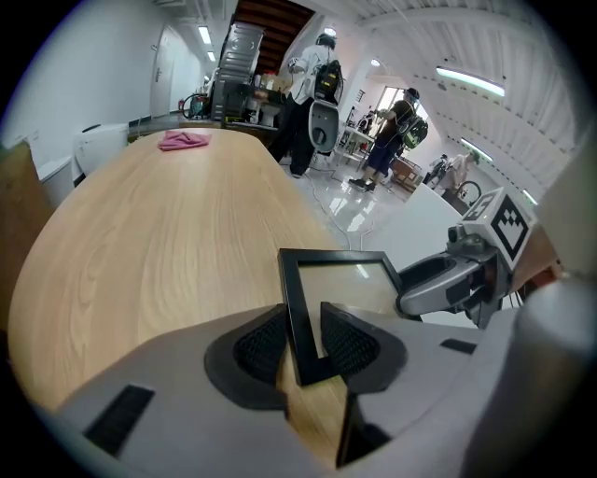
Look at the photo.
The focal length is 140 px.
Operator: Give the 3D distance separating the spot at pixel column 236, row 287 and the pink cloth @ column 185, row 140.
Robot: roughly 17.6 inches
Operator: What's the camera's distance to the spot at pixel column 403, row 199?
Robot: roughly 108.6 inches
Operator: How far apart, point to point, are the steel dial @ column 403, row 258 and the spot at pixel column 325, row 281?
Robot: This image doesn't seem to have a steel dial in it.
